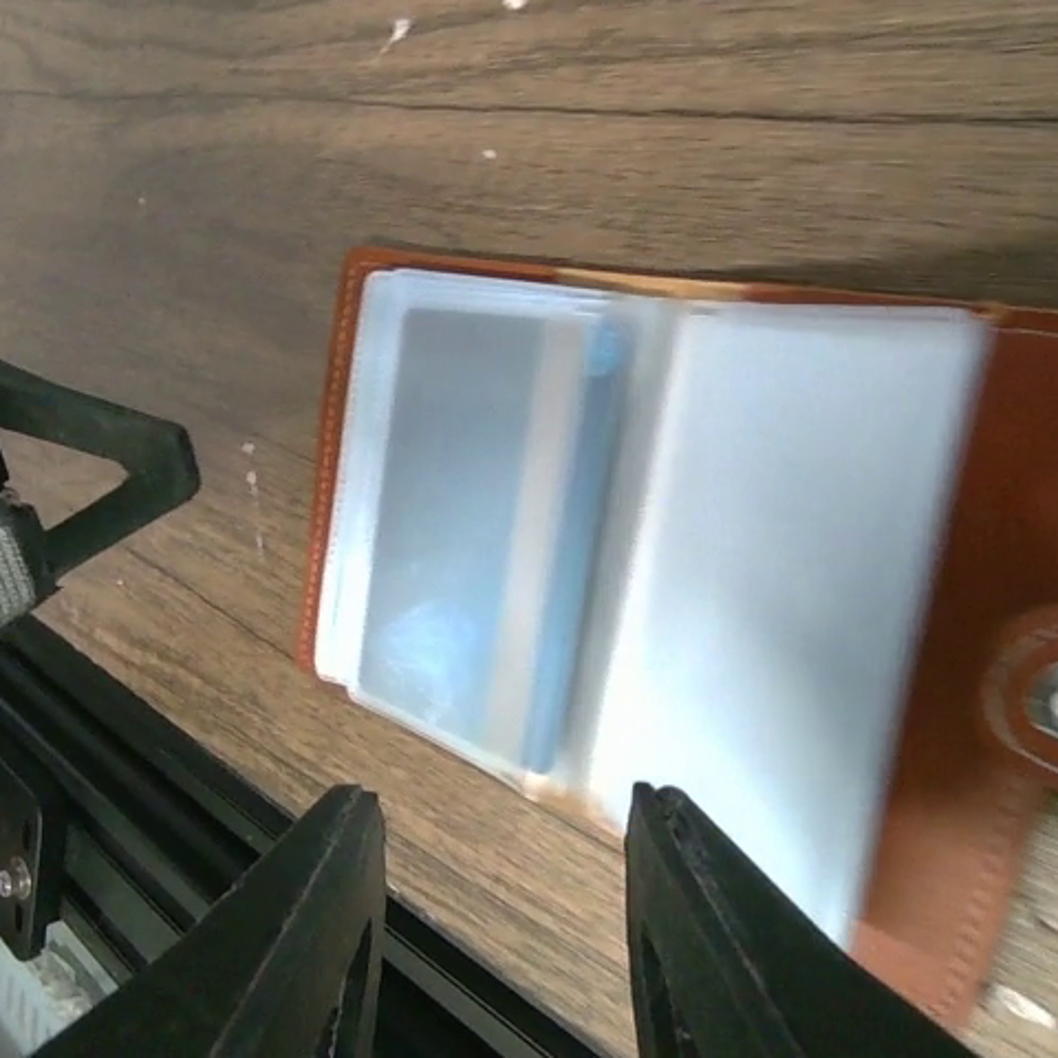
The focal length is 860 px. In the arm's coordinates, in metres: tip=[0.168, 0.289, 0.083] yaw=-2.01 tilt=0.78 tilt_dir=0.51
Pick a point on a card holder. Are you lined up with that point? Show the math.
Card holder: pixel (704, 538)
Where the gripper would land if lowered straight down: (716, 741)
Error right in the image ≈ -0.004 m
Error up in the image ≈ 0.032 m
Image right, in the arm's axes = (cos(yaw), sin(yaw)) = (cos(-2.01), sin(-2.01)) = (-0.425, -0.905)
Image up, in the arm's axes = (-sin(yaw), cos(yaw)) = (0.905, -0.425)
Move = error right × image right + error up × image up = -0.004 × (-0.425, -0.905) + 0.032 × (0.905, -0.425) = (0.031, -0.010) m
New position = tip + move = (0.168, 0.289) + (0.031, -0.010) = (0.199, 0.279) m
Length of the move = √(0.031² + (-0.010)²) = 0.033 m
Lined up (within 0.02 m)? 0.033 ≥ 0.02, so no
